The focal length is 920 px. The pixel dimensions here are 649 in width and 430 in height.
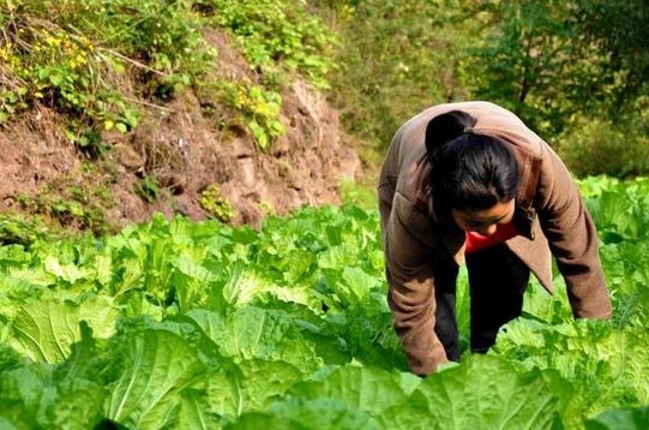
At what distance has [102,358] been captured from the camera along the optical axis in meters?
2.18

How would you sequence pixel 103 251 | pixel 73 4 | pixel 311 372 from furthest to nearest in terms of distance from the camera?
pixel 73 4 → pixel 103 251 → pixel 311 372

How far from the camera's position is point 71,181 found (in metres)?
10.0

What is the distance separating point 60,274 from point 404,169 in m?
2.89

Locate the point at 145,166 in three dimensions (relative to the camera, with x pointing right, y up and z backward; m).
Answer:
(-2.15, 0.58, -11.17)

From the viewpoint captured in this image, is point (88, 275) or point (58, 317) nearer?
point (58, 317)

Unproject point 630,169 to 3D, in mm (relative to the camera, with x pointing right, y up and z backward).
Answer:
(9293, 1367, -27815)

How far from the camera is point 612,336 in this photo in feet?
9.28

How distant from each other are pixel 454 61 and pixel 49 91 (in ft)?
56.3

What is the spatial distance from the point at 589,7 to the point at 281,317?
24.0 m

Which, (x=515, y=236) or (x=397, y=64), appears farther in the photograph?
(x=397, y=64)

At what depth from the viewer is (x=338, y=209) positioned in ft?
35.3

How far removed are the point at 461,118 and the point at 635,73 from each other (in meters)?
23.0

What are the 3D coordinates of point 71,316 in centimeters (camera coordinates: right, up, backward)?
(-80, -32, -293)

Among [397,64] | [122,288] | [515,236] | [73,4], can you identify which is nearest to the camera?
[515,236]

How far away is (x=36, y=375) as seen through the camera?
2.15 metres

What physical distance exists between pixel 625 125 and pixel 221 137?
58.7ft

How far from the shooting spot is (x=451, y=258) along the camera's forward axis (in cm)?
338

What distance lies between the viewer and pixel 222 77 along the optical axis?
12706 mm

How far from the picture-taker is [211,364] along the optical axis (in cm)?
223

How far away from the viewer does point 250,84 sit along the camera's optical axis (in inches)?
513

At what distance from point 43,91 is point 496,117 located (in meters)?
7.68
